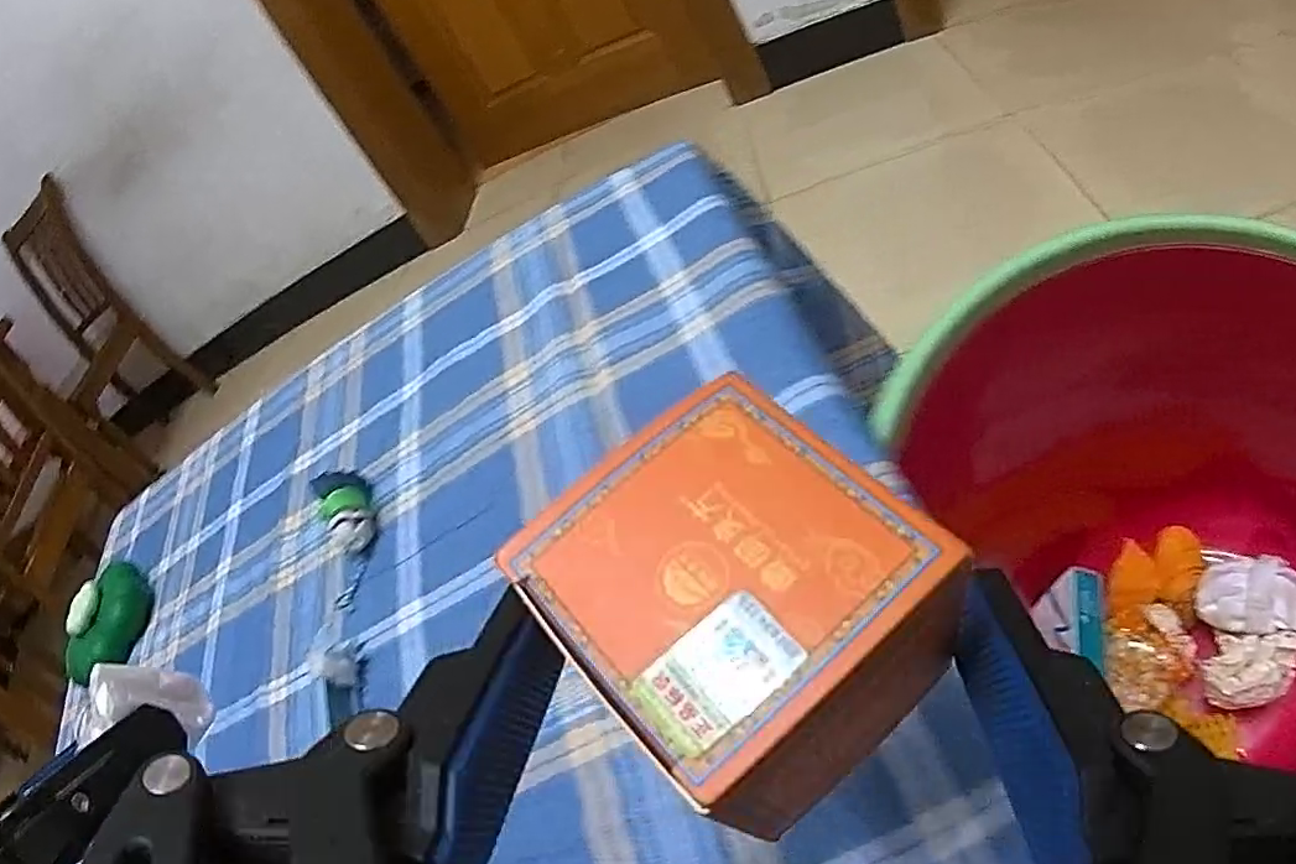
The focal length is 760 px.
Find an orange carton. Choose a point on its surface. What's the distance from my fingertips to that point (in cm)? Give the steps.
Where the fingertips would meet: at (763, 598), depth ≈ 12.9 cm
Orange carton: at (756, 609), depth ≈ 8.5 cm
Forward = object depth - fingertip depth = 8.5 - 12.9 = -4.4 cm
Right of the fingertips ≈ -0.1 cm
Down from the fingertips ≈ -1.1 cm
Distance = √(forward² + right² + down²) = √((-4.4)² + (-0.1)² + (-1.1)²) = 4.5 cm
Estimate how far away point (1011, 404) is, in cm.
32.6
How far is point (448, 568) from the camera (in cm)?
27.8
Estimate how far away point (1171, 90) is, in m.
1.211
